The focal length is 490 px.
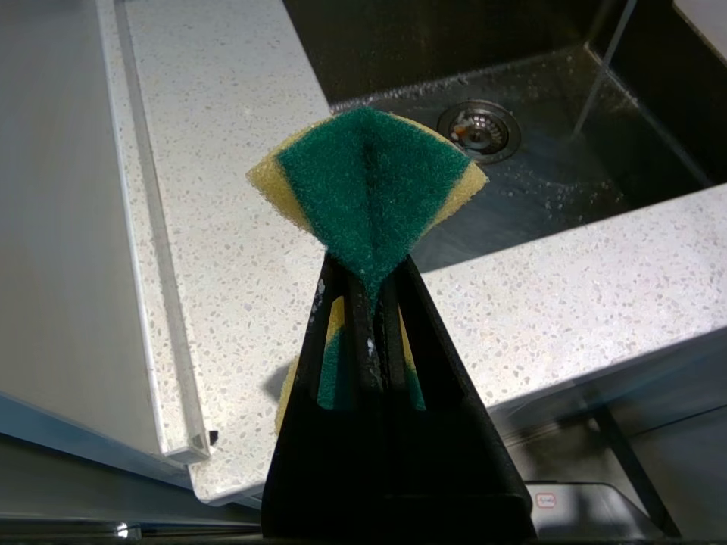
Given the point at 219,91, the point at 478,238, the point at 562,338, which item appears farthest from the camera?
the point at 478,238

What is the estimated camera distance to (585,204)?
1.961 ft

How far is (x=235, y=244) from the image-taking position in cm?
35.3

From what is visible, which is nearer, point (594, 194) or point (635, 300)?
point (635, 300)

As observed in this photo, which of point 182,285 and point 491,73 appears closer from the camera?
point 182,285

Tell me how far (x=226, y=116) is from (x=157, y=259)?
0.533 ft

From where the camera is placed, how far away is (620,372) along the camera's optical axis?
333 mm

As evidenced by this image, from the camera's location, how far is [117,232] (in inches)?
11.08

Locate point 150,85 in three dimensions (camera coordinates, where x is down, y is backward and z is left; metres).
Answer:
(-0.166, -0.423, 0.189)

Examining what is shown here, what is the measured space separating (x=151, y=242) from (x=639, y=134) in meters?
0.610

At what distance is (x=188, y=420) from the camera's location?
0.868 feet

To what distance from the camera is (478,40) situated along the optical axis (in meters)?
0.655

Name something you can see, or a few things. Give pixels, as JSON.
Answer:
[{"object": "green-and-yellow sponge", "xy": [368, 174]}]

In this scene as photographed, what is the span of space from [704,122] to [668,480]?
693 millimetres

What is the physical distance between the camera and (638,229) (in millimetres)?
373

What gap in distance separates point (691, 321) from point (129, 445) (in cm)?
34.7

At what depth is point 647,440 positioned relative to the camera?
96.8 cm

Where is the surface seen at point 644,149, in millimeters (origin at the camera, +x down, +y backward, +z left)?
(-151, -638, -344)
